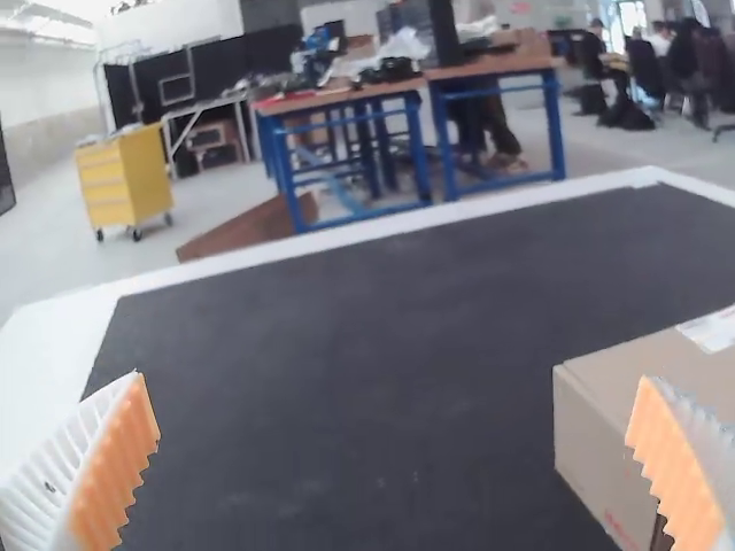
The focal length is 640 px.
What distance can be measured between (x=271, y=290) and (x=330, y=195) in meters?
3.542

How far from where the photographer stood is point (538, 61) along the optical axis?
3.239m

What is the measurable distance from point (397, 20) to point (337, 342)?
323.7 cm

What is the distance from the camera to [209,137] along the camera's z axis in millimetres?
7447

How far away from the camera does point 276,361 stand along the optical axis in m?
0.656

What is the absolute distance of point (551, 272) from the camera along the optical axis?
778mm

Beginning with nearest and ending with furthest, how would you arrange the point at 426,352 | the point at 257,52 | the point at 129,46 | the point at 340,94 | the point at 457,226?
the point at 426,352 < the point at 457,226 < the point at 340,94 < the point at 257,52 < the point at 129,46

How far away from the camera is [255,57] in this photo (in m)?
6.082

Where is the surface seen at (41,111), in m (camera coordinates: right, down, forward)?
(-4.778, -2.364, 6.944)

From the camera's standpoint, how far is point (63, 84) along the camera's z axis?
23.355 ft

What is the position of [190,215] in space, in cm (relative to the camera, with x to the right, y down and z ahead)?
(-170.3, -59.4, 498.3)

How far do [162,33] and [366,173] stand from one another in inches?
170.08

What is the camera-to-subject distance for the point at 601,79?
6.727 meters

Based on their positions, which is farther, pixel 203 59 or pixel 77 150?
pixel 203 59

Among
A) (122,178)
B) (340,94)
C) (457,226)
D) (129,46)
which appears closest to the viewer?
(457,226)

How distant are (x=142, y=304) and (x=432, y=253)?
44.1 centimetres

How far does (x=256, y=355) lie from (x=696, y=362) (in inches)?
18.38

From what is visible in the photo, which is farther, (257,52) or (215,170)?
(215,170)

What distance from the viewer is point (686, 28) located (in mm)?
5473

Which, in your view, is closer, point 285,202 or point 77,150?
point 285,202

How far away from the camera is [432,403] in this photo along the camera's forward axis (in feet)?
1.763

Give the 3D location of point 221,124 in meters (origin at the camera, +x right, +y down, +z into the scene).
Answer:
(-2.189, -2.033, 7.448)

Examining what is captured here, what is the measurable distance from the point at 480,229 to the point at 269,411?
531 millimetres
